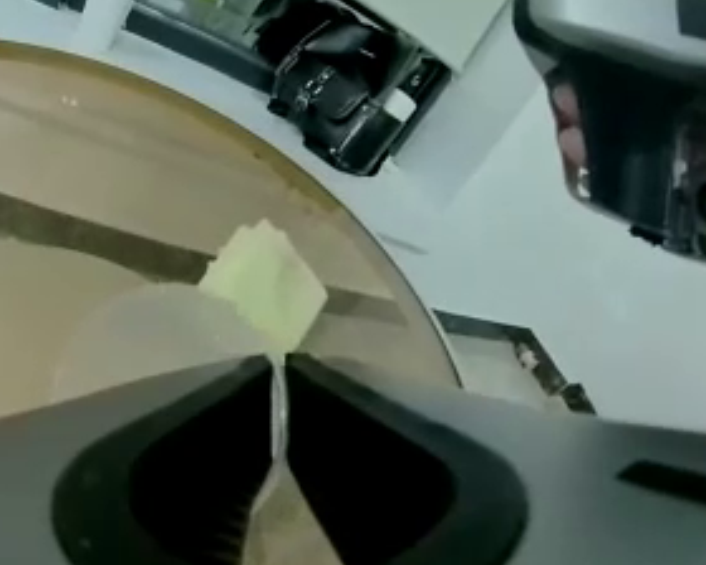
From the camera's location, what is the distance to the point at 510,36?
0.758 meters

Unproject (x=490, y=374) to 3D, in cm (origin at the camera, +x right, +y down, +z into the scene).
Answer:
(48.7, 33.6, 140.1)

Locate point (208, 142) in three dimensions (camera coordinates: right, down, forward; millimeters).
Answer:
(-179, -170, 425)

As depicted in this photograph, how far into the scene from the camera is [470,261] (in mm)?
1082

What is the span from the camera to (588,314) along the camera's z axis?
1.583 m

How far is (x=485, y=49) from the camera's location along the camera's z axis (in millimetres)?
809

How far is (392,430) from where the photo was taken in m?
0.084

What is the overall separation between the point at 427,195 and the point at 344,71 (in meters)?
0.378

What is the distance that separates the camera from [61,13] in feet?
1.514

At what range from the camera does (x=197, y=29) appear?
26.55 inches

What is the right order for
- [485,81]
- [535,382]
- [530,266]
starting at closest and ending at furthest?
[485,81]
[530,266]
[535,382]

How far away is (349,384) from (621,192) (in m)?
0.159

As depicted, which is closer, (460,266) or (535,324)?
(460,266)

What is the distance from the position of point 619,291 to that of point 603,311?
9.9 centimetres

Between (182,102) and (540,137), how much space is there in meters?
0.784

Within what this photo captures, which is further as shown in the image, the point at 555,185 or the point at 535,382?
the point at 535,382

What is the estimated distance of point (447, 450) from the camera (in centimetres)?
7.5

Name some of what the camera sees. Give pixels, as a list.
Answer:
- yellow paper (260, 278)
